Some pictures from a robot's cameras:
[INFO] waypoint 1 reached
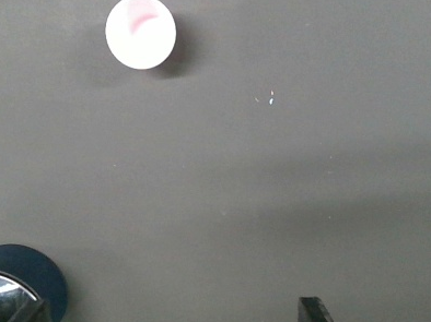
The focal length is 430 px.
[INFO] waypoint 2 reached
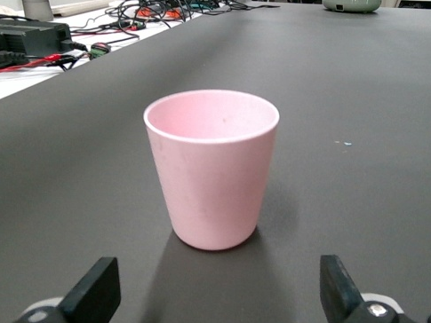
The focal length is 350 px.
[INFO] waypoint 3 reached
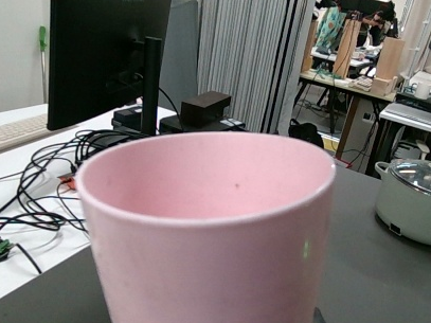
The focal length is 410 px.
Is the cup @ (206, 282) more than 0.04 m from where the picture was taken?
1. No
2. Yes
2
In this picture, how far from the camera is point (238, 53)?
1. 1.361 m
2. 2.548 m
2
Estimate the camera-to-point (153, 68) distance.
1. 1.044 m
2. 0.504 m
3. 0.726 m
1
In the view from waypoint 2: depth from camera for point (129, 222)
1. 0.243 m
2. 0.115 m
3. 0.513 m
1
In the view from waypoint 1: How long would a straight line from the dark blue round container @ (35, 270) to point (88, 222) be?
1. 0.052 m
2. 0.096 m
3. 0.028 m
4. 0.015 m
2
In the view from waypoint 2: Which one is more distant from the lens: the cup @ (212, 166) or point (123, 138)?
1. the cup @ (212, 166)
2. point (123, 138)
2
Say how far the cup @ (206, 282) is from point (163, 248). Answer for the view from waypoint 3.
0.012 m
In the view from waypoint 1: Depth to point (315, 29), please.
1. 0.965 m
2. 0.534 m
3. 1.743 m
2
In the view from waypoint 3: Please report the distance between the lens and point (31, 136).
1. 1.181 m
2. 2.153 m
1
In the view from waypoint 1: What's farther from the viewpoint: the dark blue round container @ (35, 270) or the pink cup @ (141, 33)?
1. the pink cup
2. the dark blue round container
2
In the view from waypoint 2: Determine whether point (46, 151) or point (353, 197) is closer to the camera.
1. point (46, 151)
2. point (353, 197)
2
